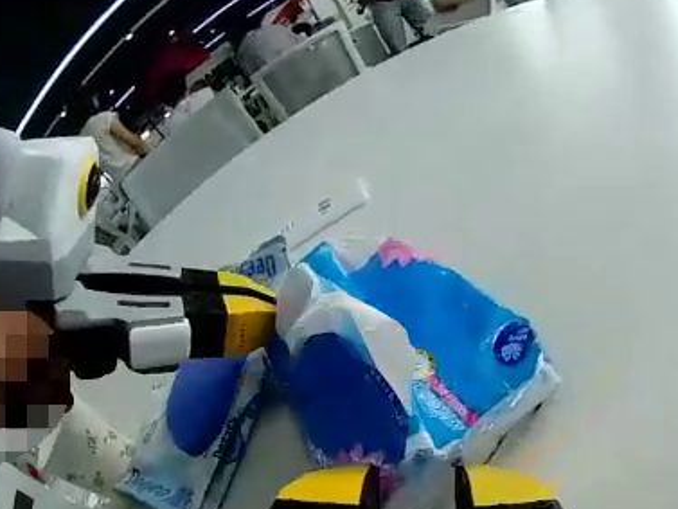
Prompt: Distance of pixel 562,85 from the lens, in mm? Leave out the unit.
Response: 301

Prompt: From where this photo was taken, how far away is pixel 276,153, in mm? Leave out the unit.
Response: 673

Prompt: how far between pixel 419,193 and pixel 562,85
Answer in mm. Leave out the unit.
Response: 192

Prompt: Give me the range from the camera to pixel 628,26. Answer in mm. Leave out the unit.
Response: 347

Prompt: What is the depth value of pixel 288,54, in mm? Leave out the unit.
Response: 1423

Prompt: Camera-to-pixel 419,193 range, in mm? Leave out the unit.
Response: 289

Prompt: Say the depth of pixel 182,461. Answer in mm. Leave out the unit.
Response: 213

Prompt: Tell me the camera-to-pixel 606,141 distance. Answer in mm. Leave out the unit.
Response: 210

